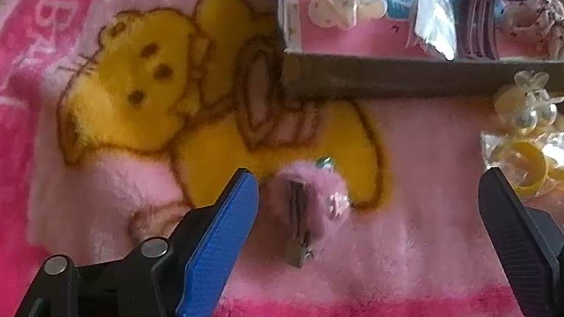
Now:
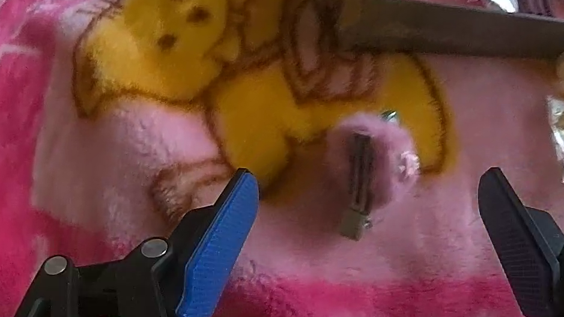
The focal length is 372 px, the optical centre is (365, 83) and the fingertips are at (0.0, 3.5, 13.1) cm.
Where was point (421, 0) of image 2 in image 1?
[355, 55]
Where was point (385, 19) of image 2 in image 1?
[322, 74]
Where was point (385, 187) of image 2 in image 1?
[318, 224]
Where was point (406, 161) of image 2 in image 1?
[335, 202]
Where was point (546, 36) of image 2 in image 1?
[481, 76]
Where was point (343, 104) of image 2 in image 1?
[288, 151]
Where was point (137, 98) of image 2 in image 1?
[113, 151]
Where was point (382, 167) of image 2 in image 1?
[314, 208]
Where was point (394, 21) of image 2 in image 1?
[331, 75]
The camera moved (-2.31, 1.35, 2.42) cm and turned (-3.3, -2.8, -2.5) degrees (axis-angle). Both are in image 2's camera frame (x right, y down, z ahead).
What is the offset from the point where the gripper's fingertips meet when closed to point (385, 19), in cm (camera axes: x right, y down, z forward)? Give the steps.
Match in image 1: (322, 74)
Lens distortion: small
With the camera's turn undone = (322, 74) rotated by (3.3, 2.8, 2.5) degrees = (341, 51)
Shift in x = 341 - 385 = -44 px
Pixels from centre = 341 - 365 = -24 px
Depth = (focal length * move right - pixels from centre * move ahead) / shift = (372 * (-2.31) - (-24) * 2.42) / (-44) = (-859.32 - (-58.08)) / (-44) = -801.24 / (-44) = 18.2 cm
Right of the camera = (x - centre x) * depth / focal length = (385 - 365) * 18.2 / 372 = 1.0 cm
Down from the camera = (y - centre y) * depth / focal length = (19 - 83) * 18.2 / 372 = -3.1 cm
Offset = (right, down, depth) - fingertips = (1.0, -3.1, 18.2) - (0.0, 3.5, 13.1) = (1.0, -6.6, 5.1) cm
Would the fingertips close on that exact spot? no
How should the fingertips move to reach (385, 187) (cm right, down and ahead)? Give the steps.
Match in image 1: (318, 224)
Lens distortion: too large to triangulate
Depth by eye ≈ 13.4 cm
Right of the camera = (x - centre x) * depth / focal length = (385 - 365) * 13.4 / 372 = 0.7 cm
Down from the camera = (y - centre y) * depth / focal length = (187 - 83) * 13.4 / 372 = 3.7 cm
Offset = (right, down, depth) - fingertips = (0.7, 3.7, 13.4) - (0.0, 3.5, 13.1) = (0.7, 0.2, 0.3) cm
Would the fingertips close on that exact spot? yes
